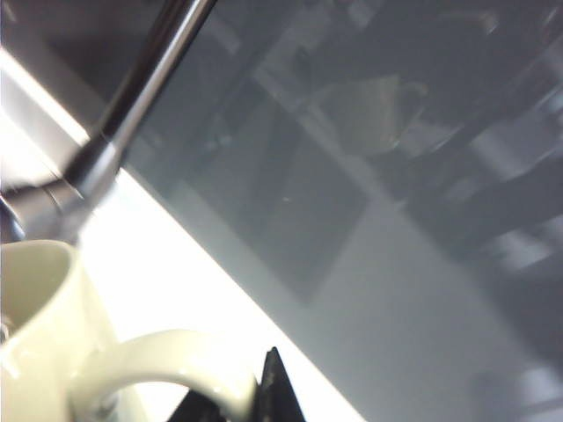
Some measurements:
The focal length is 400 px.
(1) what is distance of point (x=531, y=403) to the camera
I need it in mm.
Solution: Looks like 343 mm.
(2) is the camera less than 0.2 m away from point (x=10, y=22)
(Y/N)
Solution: N
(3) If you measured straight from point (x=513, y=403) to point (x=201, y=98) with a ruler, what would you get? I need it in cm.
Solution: Straight line: 37.6 cm.
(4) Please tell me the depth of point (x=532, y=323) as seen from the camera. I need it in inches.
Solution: About 12.6 in.
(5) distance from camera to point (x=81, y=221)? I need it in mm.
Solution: Roughly 337 mm from the viewpoint.
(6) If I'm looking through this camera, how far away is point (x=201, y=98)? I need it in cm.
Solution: 34.0 cm from the camera.
